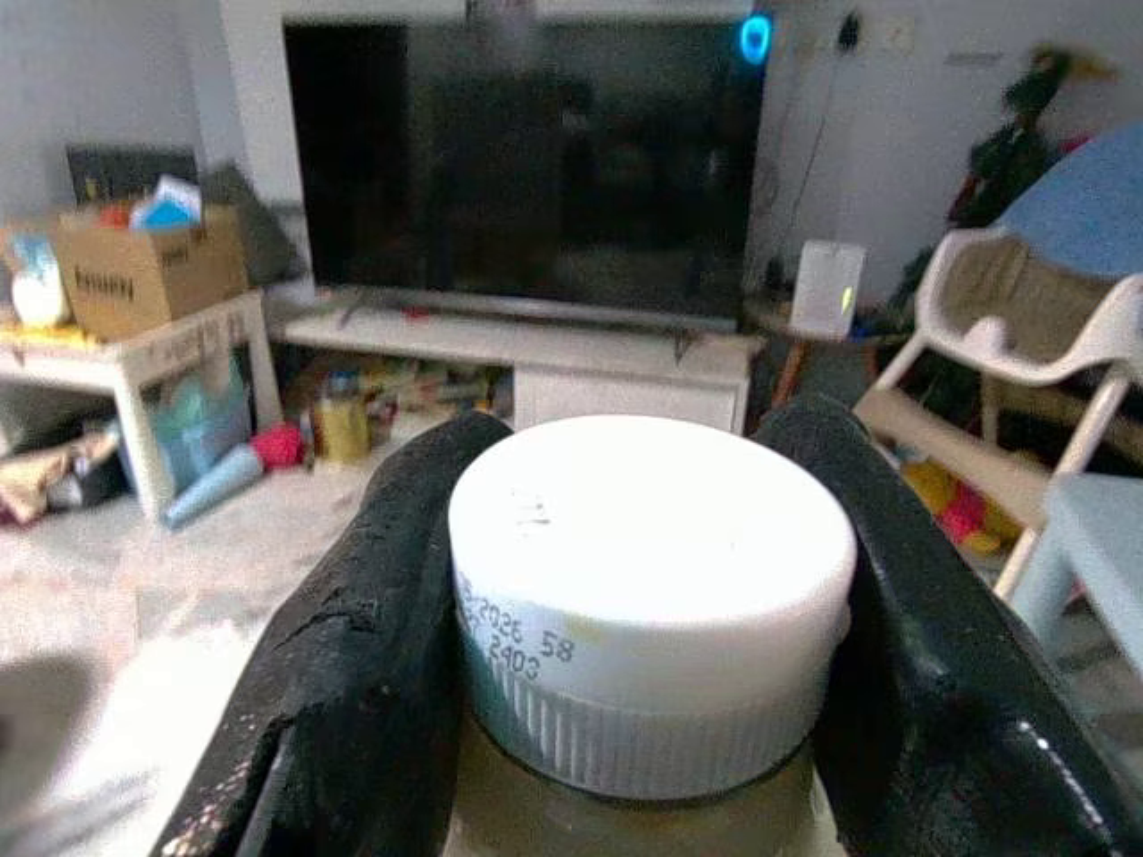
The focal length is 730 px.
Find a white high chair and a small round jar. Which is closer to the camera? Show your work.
White high chair: pixel (1029, 350), depth: about 108.0 cm
Small round jar: pixel (652, 599), depth: about 5.6 cm
Compare the depths: 5.6 < 108.0
Answer: small round jar
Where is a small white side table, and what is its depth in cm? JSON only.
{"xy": [125, 384], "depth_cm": 136.3}
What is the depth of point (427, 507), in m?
0.071
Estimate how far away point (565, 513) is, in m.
0.064
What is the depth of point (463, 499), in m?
0.067
